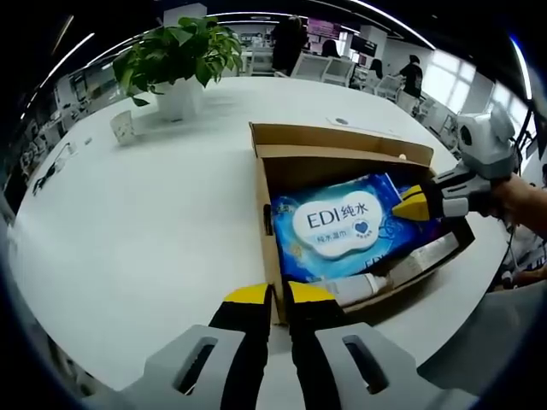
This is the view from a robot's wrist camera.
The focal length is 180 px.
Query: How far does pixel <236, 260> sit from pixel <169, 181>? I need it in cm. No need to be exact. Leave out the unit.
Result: 19
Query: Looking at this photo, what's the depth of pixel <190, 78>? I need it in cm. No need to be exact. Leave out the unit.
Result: 32
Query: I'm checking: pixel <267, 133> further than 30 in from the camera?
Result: no
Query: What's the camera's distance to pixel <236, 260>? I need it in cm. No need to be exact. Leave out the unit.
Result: 20
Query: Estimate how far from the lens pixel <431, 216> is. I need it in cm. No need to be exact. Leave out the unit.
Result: 15
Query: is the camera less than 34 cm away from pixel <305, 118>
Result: no
